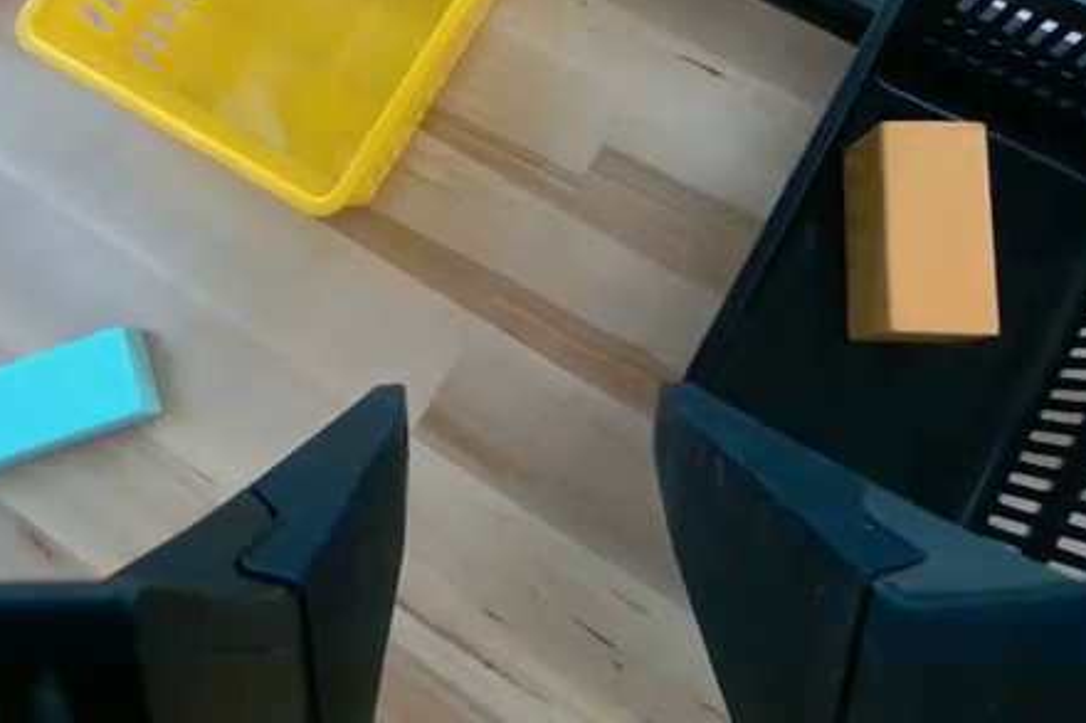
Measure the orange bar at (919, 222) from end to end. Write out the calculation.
Physical size ~ 6.2 cm
Opposite edges: (917, 121), (923, 340)
Size in the image = sqrt((923 - 917)**2 + (340 - 121)**2) = 219 px
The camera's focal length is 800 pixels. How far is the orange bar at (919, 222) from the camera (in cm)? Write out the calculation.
Distance from the camera = focal length * physical size / size in the image = 800 * 6.2 / 219 = 22.6 cm
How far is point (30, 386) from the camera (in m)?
0.252
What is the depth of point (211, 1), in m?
0.282
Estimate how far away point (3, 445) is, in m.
0.250
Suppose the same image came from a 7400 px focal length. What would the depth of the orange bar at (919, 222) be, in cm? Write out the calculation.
Distance from the camera = focal length * physical size / size in the image = 7400 * 6.2 / 219 = 209.5 cm
